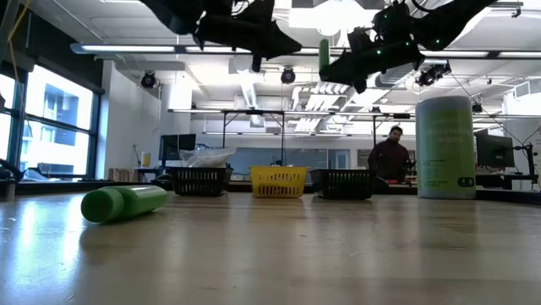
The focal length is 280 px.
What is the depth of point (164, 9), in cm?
51.3
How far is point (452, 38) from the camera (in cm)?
55.5
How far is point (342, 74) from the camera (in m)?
0.626
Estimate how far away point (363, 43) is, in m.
0.621
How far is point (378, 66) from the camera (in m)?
0.613
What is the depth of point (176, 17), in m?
0.517
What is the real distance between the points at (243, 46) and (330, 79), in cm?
22.5
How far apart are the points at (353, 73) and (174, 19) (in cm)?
41.0
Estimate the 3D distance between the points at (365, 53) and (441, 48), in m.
0.149
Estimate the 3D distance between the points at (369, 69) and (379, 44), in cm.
5.8
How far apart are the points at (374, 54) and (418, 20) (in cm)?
9.9
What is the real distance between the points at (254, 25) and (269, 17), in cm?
7.5
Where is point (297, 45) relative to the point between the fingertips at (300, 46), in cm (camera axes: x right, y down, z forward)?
-0.6, 0.1, -0.8
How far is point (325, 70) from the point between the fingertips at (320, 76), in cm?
2.3
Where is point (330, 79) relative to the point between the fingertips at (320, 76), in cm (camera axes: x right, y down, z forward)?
2.3, 0.6, 0.1
